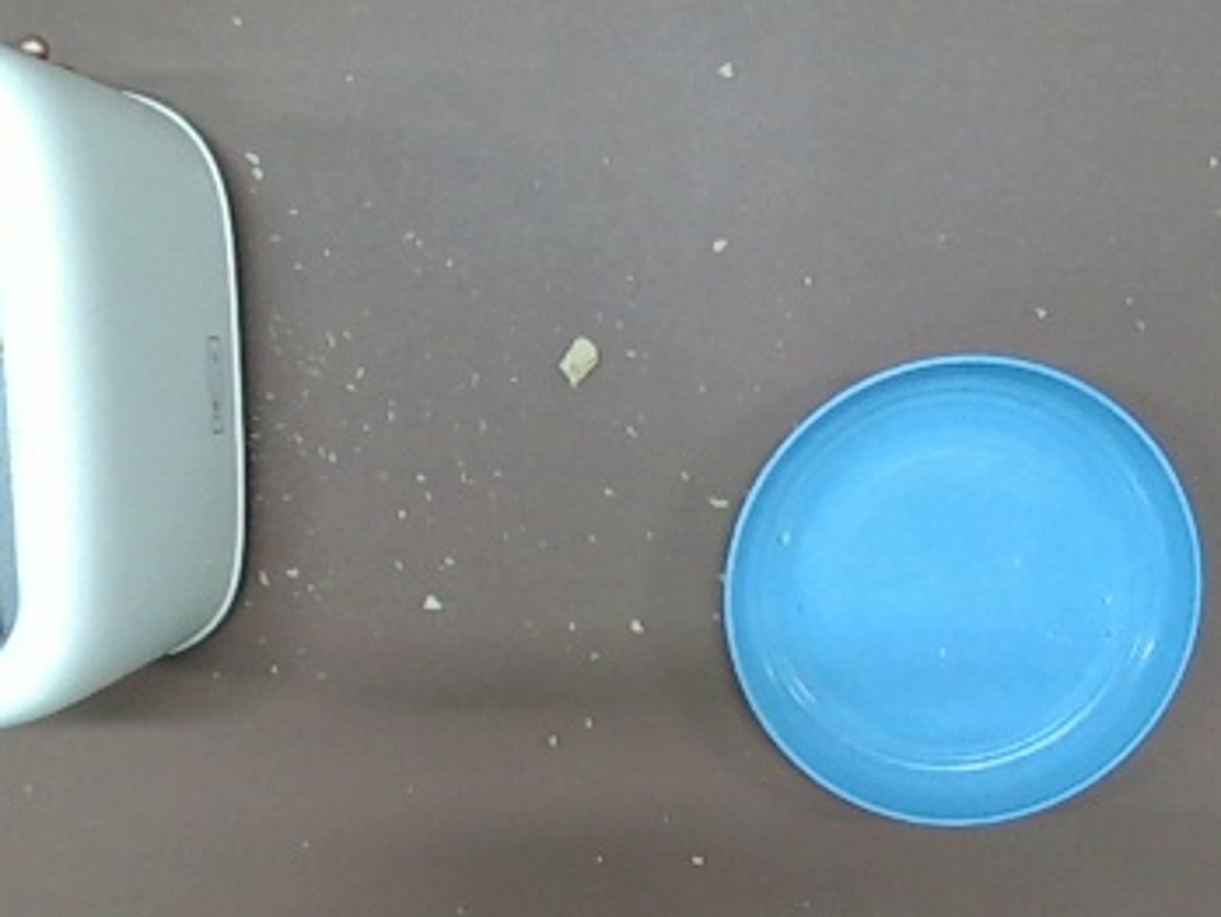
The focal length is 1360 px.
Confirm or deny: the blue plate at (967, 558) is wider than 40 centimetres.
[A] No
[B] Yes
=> A
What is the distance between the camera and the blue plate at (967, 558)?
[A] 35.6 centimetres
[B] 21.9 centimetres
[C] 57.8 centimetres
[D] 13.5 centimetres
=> C
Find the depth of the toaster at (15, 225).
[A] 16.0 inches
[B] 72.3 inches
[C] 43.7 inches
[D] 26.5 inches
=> A
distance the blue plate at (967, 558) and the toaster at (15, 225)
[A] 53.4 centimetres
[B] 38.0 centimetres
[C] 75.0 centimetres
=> B
